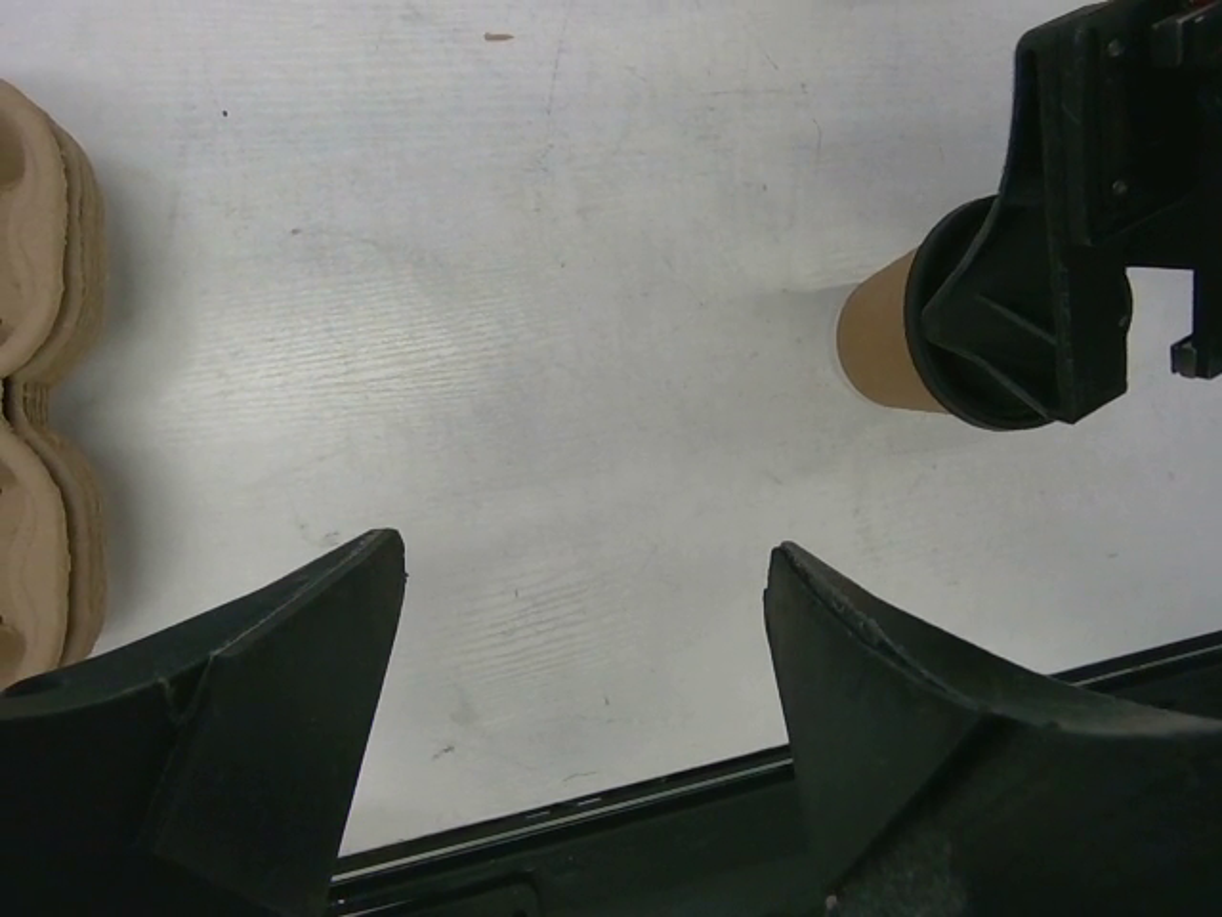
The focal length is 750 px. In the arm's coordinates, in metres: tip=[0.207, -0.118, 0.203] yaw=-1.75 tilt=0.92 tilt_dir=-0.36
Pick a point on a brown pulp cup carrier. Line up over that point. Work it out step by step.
Brown pulp cup carrier: at (52, 239)
Going straight down, the gripper lands at: (503, 508)
Offset right in the picture ≈ -0.149 m
Offset up in the picture ≈ 0.089 m
Picture right, in the arm's axes = (cos(yaw), sin(yaw)) = (cos(-1.75), sin(-1.75)) = (-0.178, -0.984)
Picture up, in the arm's axes = (-sin(yaw), cos(yaw)) = (0.984, -0.178)
Move = offset right × picture right + offset up × picture up = -0.149 × (-0.178, -0.984) + 0.089 × (0.984, -0.178) = (0.114, 0.131) m
New position = tip + move = (0.207, -0.118) + (0.114, 0.131) = (0.321, 0.013) m
Length of the move = √(0.114² + 0.131²) = 0.174 m
Lined up before the move (within 0.02 m)? 0.174 ≥ 0.02, so no
